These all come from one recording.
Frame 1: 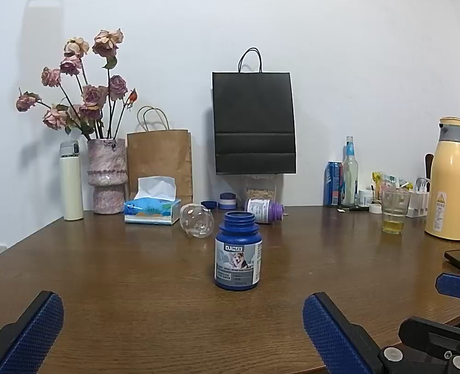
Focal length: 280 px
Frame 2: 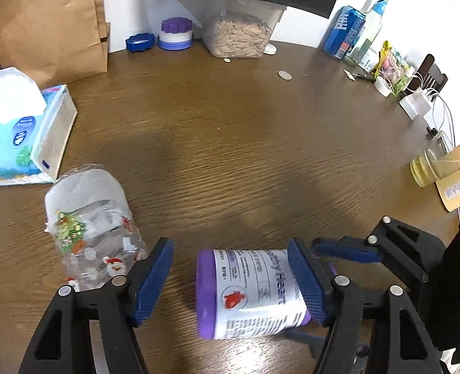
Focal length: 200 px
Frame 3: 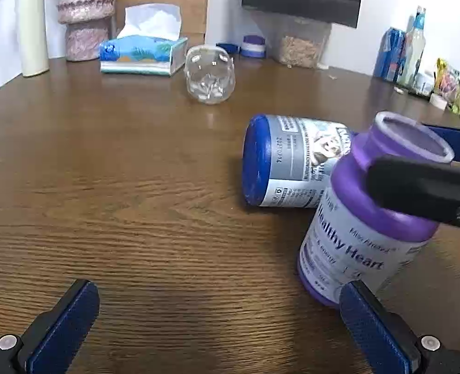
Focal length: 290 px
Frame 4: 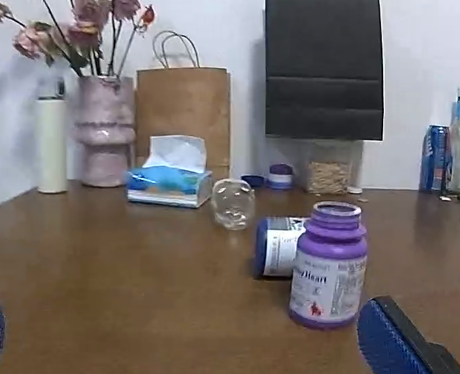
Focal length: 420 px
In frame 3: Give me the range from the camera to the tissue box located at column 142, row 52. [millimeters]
411 millimetres

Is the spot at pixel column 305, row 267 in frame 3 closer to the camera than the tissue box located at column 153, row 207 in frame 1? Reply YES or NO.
YES

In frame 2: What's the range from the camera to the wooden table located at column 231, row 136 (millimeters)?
219 millimetres

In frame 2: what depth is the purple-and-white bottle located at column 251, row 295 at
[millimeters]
100 millimetres

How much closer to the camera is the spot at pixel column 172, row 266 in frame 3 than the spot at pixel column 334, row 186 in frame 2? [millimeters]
56 millimetres

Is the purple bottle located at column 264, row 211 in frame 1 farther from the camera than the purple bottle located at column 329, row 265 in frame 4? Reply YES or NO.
YES

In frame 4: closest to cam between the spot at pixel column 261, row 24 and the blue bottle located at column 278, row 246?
the blue bottle located at column 278, row 246

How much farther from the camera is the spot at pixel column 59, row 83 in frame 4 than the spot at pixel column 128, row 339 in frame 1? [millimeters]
507 millimetres

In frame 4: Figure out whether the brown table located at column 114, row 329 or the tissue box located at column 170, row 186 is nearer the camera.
the brown table

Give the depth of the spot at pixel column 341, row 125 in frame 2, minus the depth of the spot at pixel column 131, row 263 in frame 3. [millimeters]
113 millimetres

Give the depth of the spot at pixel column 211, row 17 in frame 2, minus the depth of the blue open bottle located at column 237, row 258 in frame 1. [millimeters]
-114 millimetres

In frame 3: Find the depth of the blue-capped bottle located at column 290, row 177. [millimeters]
171 millimetres

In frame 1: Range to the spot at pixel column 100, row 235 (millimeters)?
599 millimetres

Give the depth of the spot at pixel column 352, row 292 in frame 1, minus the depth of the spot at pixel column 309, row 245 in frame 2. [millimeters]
172 millimetres

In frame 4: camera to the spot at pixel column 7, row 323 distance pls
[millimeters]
308 millimetres

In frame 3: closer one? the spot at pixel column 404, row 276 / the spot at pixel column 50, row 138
the spot at pixel column 404, row 276

